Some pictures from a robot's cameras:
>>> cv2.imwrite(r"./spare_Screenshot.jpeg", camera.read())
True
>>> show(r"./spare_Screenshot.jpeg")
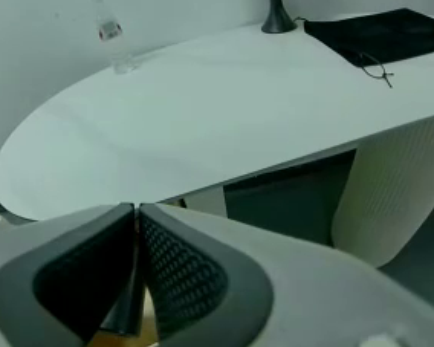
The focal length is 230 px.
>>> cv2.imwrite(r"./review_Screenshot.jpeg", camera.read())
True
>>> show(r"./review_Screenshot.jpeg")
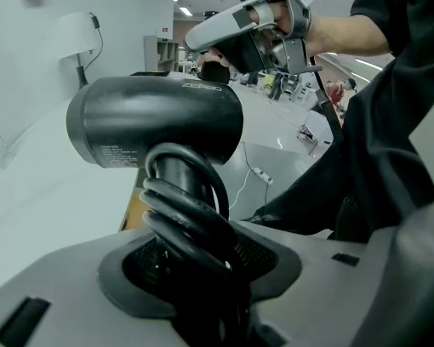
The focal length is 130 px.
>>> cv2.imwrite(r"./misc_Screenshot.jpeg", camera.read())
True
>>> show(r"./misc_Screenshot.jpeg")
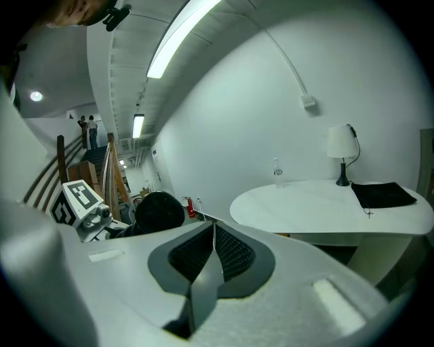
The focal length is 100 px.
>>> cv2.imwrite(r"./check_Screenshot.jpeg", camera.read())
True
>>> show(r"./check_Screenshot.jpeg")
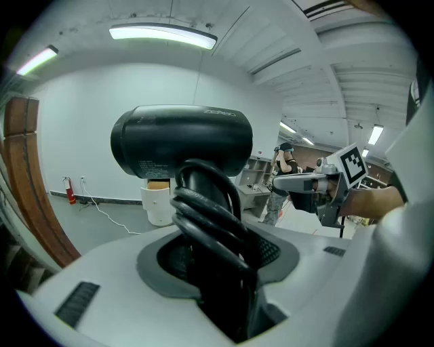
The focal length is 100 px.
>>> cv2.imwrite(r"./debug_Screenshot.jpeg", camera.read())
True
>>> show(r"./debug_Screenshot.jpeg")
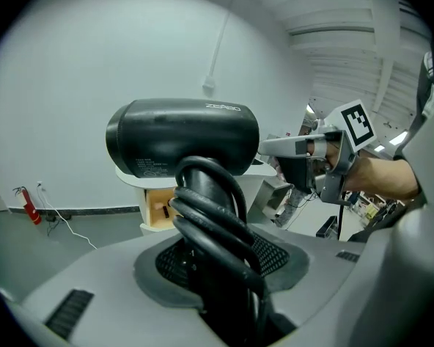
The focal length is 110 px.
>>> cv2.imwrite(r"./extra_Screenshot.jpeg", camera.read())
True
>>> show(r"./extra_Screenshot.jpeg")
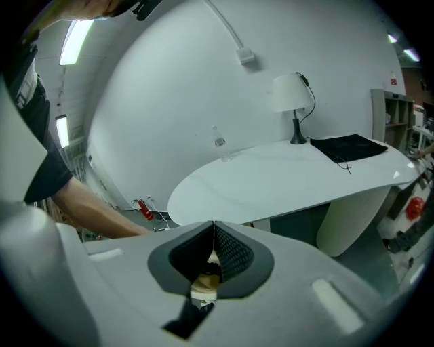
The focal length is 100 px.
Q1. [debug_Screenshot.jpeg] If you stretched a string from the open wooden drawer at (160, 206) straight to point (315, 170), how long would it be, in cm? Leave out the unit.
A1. 70.5

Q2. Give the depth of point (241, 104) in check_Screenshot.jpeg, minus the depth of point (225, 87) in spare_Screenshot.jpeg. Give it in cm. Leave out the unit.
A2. 114.7

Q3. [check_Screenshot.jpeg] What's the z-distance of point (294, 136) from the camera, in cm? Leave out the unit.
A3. 403.9

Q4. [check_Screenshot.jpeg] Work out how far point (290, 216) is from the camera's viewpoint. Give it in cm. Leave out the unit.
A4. 207.9

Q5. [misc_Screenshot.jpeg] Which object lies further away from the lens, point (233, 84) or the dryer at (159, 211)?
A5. point (233, 84)

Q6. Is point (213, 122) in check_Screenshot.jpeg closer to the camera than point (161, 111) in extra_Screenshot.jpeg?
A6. Yes.

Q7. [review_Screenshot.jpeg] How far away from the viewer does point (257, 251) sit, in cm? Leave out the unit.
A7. 7.8

